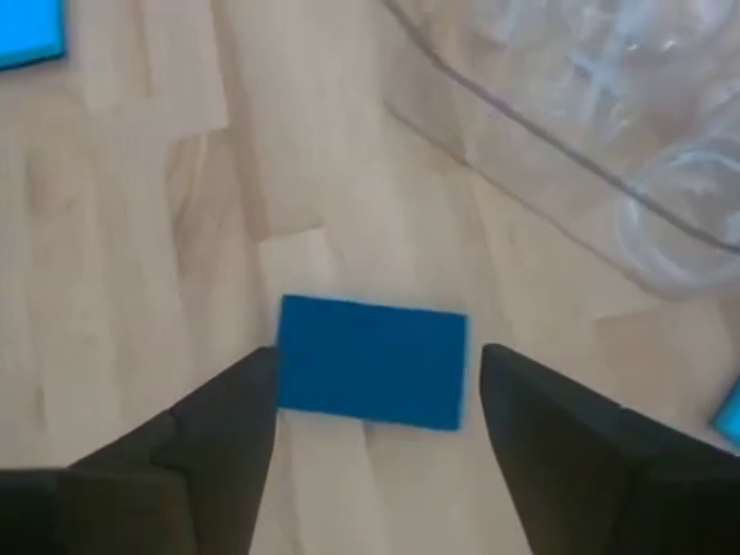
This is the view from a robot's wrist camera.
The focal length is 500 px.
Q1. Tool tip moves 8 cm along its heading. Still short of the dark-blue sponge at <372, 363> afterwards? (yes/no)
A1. Yes

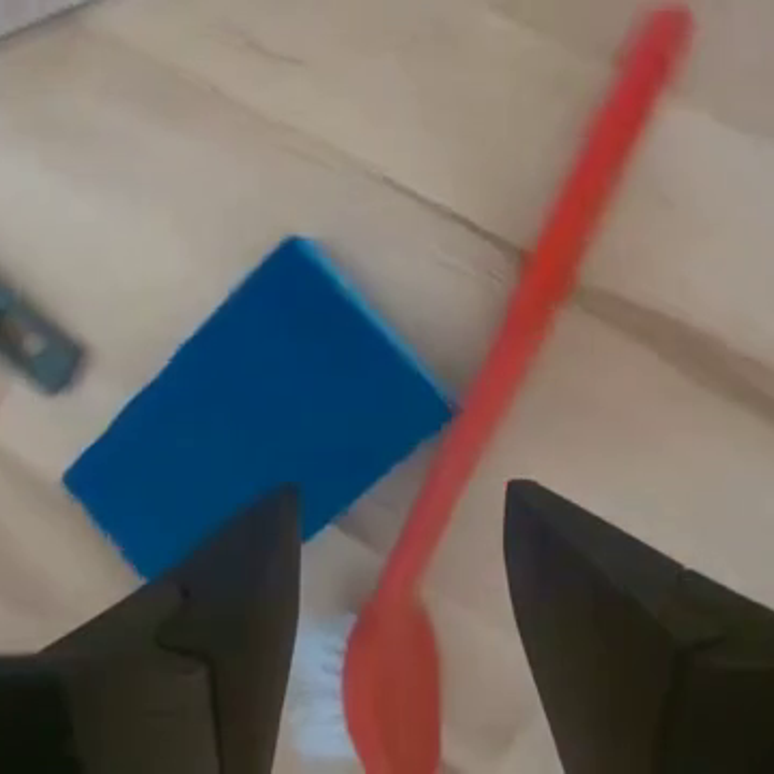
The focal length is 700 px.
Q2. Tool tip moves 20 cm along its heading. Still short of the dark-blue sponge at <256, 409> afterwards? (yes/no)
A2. No

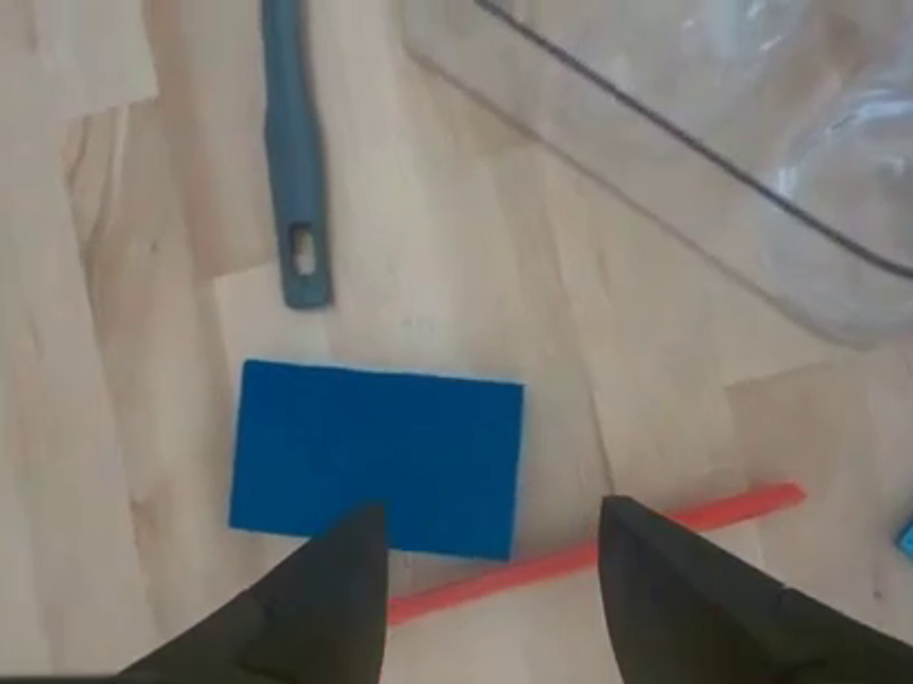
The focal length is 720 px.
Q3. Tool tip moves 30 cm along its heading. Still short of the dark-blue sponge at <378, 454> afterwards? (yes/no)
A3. No

